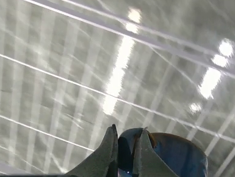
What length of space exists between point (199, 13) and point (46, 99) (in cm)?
23.1

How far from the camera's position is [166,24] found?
0.27 metres

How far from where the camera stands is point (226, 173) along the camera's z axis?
32.6 cm

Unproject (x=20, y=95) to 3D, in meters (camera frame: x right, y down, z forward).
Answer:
(-0.139, 0.010, 0.358)

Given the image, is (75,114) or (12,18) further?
(75,114)

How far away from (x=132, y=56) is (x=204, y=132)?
0.14 m

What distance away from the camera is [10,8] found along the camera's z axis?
307mm

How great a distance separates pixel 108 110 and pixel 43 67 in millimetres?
103

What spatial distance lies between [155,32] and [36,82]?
0.18 m

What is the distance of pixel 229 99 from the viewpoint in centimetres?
28.2

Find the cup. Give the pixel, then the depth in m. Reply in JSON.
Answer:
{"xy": [174, 154], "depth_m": 0.153}

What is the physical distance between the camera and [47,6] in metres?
0.29

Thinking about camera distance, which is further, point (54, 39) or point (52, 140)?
point (52, 140)

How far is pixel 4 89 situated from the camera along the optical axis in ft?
1.18

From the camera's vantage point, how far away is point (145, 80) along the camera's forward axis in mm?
300

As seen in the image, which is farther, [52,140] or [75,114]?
[52,140]

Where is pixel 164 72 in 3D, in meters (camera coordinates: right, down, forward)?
(0.058, -0.019, 0.290)

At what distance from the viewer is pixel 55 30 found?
0.999 ft
